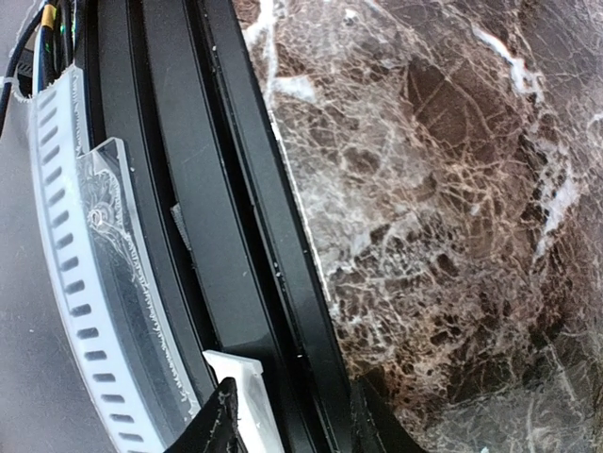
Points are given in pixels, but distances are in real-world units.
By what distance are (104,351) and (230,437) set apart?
0.076 meters

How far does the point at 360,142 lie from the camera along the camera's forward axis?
9.3 centimetres

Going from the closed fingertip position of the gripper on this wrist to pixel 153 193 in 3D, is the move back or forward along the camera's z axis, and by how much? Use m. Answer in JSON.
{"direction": "forward", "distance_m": 0.018}

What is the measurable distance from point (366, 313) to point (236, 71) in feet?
0.299

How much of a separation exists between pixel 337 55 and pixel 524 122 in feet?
0.208

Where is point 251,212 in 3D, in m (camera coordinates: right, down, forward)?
(-0.013, -0.005, 0.103)

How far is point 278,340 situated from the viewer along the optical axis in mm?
101

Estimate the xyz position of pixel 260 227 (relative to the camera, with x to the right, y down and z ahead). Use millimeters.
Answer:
(-10, 0, 102)

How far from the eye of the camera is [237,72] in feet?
0.335

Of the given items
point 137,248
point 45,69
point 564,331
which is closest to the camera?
point 564,331

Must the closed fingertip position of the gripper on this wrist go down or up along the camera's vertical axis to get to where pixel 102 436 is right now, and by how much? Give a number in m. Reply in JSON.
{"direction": "down", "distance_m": 0.058}

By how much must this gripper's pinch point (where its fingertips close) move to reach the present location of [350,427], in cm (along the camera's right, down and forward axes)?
(2.0, 1.7, 0.2)

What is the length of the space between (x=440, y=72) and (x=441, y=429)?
118mm

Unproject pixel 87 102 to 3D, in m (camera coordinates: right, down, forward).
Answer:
(-0.095, -0.058, 0.121)

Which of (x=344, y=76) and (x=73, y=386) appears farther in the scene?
(x=73, y=386)

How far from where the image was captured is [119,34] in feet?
0.380

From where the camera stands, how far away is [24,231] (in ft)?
0.438

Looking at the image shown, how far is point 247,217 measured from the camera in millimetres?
103

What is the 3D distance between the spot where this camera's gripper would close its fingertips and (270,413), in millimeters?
17

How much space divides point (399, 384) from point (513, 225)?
0.061 metres

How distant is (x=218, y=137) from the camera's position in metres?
0.105

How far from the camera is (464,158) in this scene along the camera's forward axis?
8.5 cm

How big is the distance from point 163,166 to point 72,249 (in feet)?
0.200

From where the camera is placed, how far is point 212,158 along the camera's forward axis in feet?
0.343

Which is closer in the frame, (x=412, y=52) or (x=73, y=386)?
(x=412, y=52)

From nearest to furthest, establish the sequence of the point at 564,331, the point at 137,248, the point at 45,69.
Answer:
1. the point at 564,331
2. the point at 137,248
3. the point at 45,69

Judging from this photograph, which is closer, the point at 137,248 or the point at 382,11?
the point at 382,11
